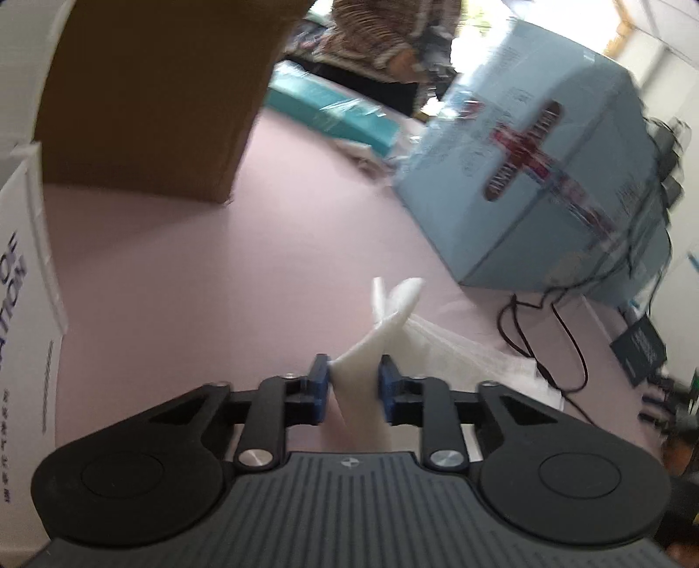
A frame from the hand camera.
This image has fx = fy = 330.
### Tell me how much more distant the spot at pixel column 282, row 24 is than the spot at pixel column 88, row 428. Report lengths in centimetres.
4.2 cm

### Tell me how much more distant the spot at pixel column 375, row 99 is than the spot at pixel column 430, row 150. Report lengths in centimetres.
52.8 cm

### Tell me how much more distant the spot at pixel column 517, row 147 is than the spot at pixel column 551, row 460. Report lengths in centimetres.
20.2 cm

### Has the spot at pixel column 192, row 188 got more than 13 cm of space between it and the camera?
yes

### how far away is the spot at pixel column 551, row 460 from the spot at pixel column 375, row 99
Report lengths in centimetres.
102.1 cm

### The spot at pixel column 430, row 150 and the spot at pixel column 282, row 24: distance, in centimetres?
25.1 cm

